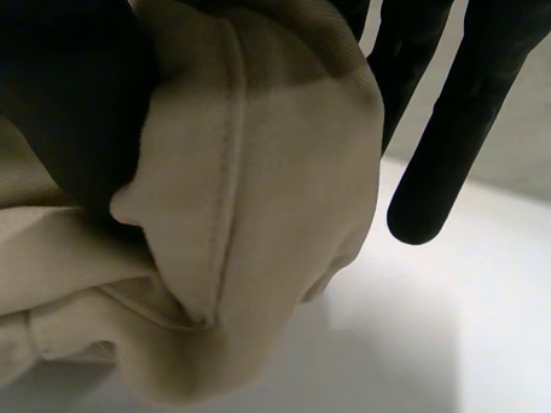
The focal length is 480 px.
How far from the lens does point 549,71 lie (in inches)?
20.40

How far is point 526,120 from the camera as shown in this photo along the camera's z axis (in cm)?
53.6

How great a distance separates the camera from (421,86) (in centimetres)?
56.4

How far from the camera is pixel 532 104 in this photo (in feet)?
1.741

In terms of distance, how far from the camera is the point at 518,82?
53.1 cm

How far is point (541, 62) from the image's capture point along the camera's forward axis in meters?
0.518
